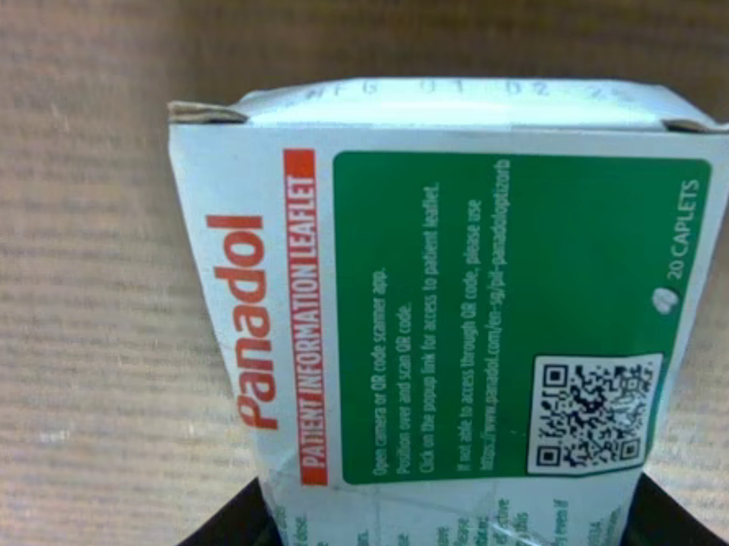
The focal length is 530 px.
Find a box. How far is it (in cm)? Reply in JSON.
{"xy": [454, 227], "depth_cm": 5.0}
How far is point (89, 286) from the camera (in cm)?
9.1
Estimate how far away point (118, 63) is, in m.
0.08
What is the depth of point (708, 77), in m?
0.08
